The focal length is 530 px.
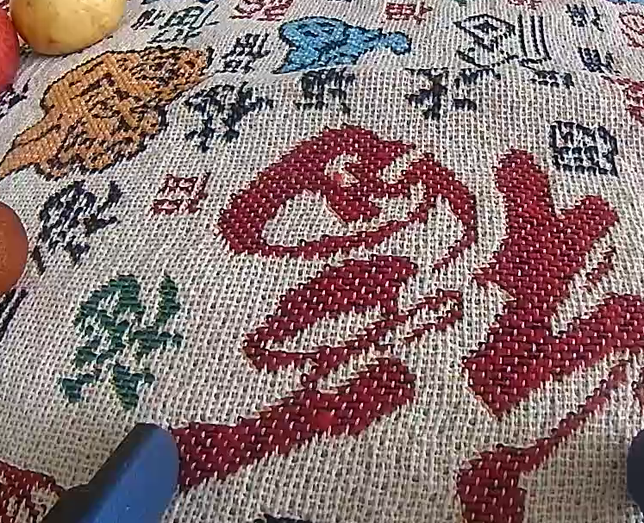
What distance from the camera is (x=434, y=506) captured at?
0.100m

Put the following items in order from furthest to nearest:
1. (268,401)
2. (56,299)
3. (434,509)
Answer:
(56,299) > (268,401) > (434,509)

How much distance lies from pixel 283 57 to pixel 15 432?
172 millimetres

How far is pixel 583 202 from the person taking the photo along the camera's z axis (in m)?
0.145

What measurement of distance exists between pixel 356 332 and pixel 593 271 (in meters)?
0.066

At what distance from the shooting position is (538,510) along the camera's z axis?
95 mm

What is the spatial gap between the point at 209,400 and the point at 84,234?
7.7 cm

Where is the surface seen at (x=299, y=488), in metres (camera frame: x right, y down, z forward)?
(-0.006, 0.048, 0.106)

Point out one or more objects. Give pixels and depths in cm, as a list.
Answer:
- desk (392, 98): 17.3 cm

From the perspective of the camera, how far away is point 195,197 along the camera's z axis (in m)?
0.165

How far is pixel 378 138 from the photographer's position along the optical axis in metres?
0.171

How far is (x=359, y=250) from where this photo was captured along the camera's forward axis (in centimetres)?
14.3

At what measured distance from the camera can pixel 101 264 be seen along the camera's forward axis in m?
0.153

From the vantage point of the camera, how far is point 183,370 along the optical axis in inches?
5.01

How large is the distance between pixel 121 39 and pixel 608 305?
252mm

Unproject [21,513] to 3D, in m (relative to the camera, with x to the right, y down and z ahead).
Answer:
(-0.078, 0.061, 0.107)

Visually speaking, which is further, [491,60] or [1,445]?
[491,60]

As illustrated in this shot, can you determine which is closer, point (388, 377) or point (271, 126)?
point (388, 377)
